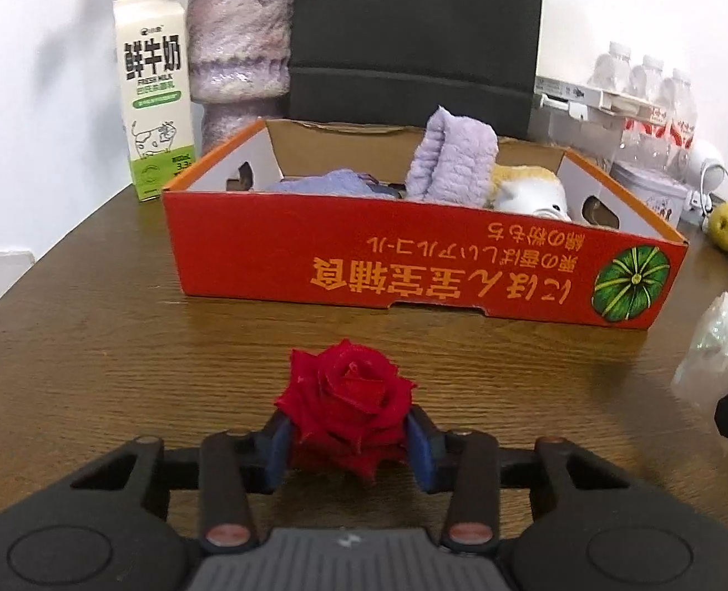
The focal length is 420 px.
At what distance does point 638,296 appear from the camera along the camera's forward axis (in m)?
0.229

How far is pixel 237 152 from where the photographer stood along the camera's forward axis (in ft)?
1.040

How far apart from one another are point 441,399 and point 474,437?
0.090m

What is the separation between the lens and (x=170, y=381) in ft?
0.620

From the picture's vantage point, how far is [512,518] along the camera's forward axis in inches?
5.32

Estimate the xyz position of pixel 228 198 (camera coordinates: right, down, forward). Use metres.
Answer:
(-0.071, -0.052, 0.206)

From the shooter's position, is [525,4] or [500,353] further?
[525,4]

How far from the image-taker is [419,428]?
0.401 feet

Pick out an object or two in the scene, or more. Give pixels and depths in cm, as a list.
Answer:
- wooden table [76, 343]: 20.5 cm
- orange cardboard box [409, 260]: 22.4 cm

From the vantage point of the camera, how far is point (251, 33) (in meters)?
0.345

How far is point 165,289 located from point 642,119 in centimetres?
50.4

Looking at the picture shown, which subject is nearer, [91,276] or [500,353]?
[500,353]

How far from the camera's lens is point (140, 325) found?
22.3cm

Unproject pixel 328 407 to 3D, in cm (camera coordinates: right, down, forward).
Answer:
(-1.2, 3.8, 13.5)

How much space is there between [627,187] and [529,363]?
14.07 inches

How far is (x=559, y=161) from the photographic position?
0.400 metres

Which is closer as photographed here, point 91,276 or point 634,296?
point 634,296

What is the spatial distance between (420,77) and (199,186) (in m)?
0.262
